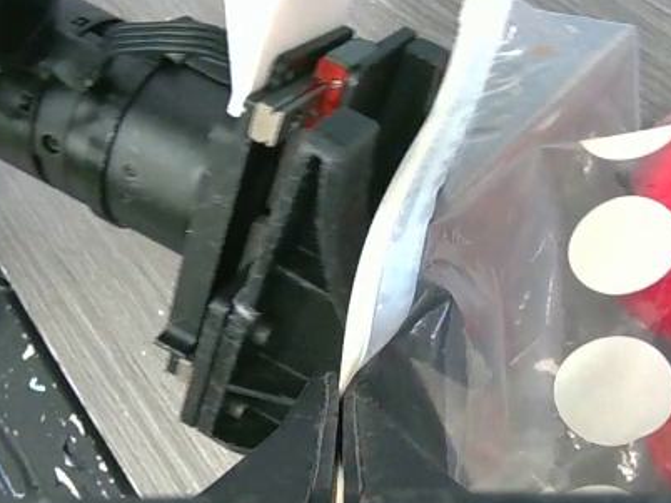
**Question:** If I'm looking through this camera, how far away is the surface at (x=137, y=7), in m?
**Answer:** 0.408 meters

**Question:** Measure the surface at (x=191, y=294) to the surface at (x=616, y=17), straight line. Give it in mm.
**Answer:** 225 millimeters

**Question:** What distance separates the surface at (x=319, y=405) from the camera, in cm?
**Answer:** 11.9 centimeters

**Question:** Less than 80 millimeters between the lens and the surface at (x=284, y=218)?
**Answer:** no

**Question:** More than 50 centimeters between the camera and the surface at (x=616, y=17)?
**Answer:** no

